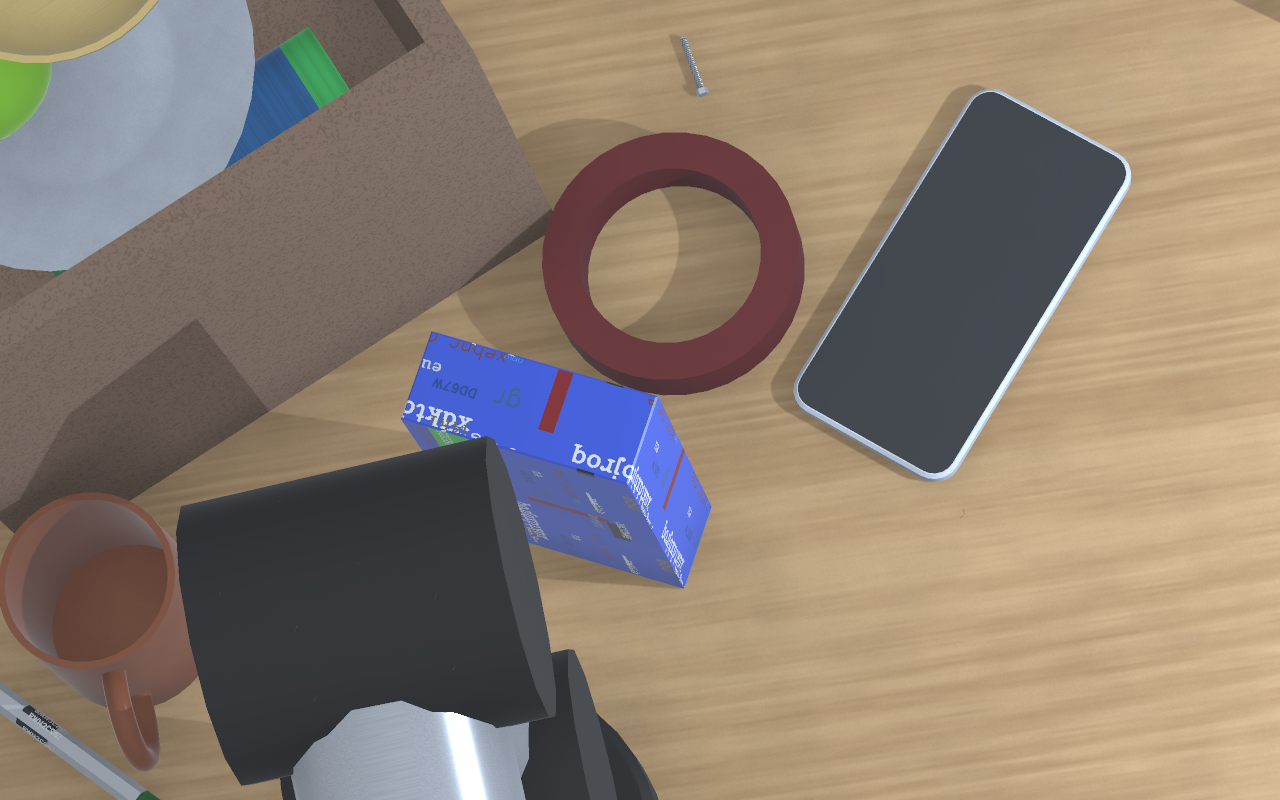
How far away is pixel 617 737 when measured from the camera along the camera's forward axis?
192.1 cm

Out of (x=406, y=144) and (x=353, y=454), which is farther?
(x=353, y=454)

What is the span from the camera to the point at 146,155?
6.438ft

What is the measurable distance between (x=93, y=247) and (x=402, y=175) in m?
0.16

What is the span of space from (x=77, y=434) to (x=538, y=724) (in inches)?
9.68

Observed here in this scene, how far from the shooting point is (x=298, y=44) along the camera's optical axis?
2.01 meters

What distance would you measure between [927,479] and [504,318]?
0.636ft

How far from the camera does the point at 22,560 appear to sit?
6.366 feet

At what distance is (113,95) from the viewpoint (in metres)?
1.97

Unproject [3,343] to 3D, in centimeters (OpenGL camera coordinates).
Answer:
(-24.0, 2.1, -180.1)

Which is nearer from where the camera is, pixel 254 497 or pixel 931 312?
pixel 254 497

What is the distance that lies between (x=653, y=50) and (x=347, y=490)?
392 millimetres

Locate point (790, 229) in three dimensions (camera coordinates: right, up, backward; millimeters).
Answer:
(62, 71, -1978)

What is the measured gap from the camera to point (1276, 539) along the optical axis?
6.364 ft

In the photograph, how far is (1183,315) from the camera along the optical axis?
197.0cm

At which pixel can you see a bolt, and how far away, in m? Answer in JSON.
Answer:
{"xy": [694, 69], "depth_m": 2.024}

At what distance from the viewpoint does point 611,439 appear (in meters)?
1.81

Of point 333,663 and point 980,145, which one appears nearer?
point 333,663
